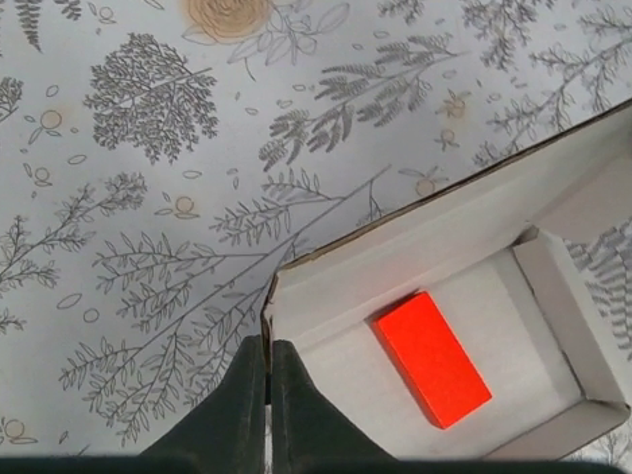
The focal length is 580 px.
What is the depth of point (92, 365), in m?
0.243
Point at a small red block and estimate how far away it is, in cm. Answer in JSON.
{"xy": [411, 329], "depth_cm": 23.5}
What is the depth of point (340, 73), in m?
0.268
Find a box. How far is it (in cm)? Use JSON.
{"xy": [523, 346], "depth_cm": 24.9}
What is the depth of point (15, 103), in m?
0.260
